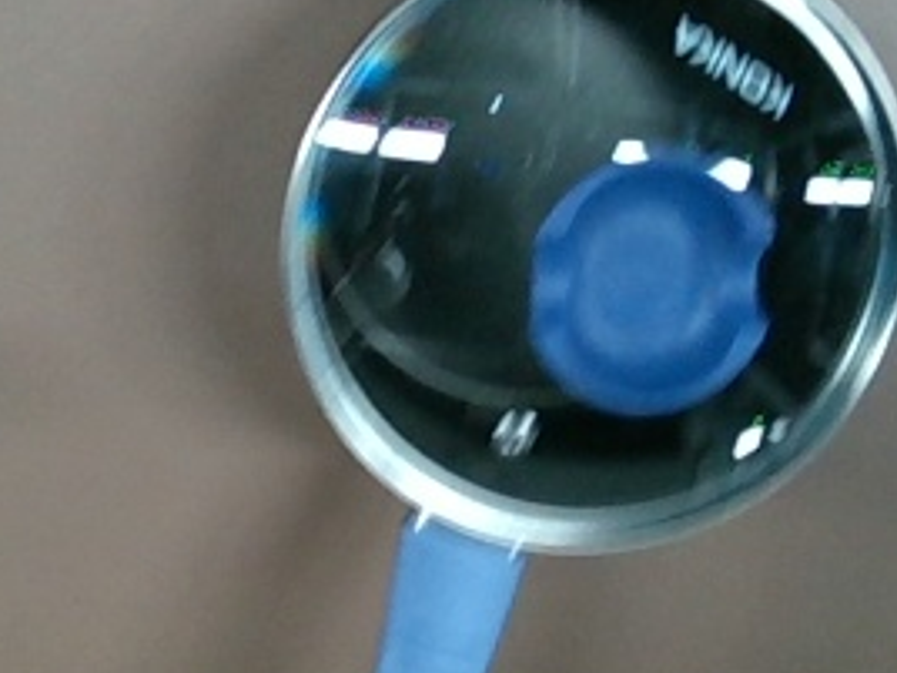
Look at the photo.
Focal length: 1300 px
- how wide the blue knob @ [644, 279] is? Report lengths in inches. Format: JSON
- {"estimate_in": 2.1}
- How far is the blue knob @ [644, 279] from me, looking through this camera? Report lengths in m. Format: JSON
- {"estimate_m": 0.303}
